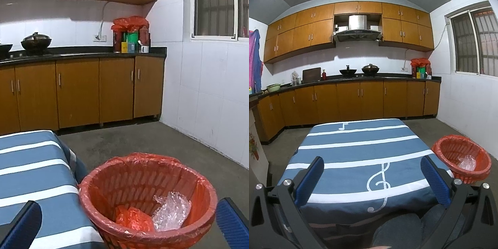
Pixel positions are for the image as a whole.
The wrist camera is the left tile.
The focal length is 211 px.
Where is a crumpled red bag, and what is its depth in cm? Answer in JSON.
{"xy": [133, 219], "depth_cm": 45.4}
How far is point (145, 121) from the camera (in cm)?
242.4
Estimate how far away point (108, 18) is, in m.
2.244
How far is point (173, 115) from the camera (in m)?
2.217
